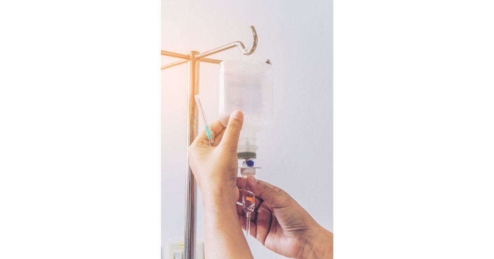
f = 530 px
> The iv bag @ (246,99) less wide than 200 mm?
yes
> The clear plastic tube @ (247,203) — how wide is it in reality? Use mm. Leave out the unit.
21
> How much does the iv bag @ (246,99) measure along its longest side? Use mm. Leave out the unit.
158
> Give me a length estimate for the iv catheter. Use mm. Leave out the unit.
87
